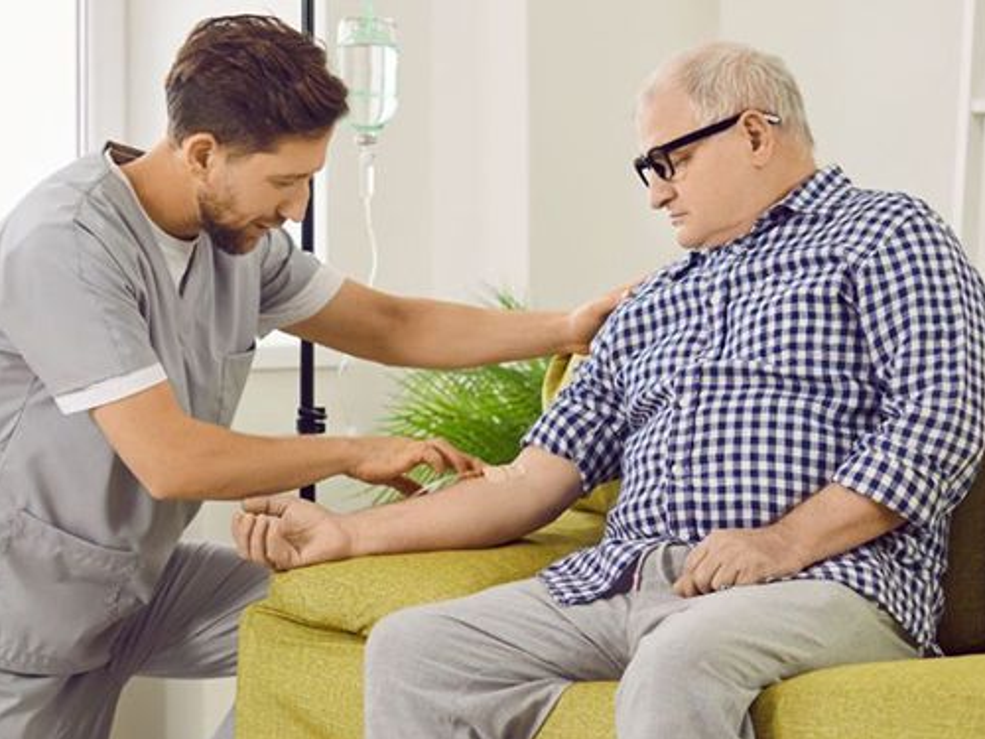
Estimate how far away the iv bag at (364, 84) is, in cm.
326.8
